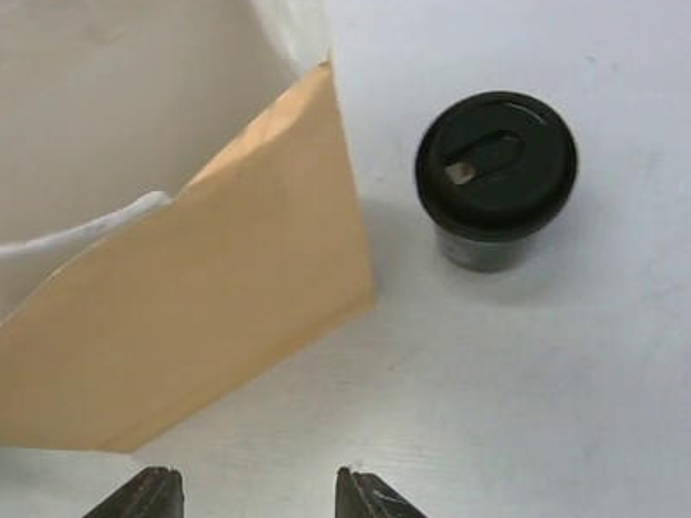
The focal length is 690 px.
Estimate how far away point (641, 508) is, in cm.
40.2
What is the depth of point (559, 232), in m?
0.46
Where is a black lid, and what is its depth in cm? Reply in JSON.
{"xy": [495, 157], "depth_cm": 37.5}
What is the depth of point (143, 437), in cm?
47.0
